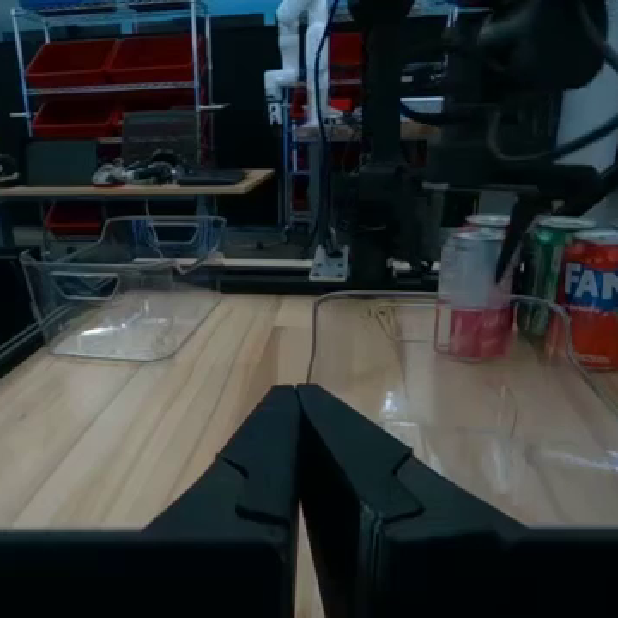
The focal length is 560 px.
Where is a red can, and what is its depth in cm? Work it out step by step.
Pixel: (603, 280)
Opposite edges: (587, 365), (611, 230)
Apparent size = √((611 − 587)² + (365 − 230)²) = 137 px
Physical size ≈ 12.4 cm
Depth = focal length × physical size / apparent size = 560 × 12.4 / 137 = 50.7 cm
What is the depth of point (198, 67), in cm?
338.8
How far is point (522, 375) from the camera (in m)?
0.516
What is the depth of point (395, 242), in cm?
72.8
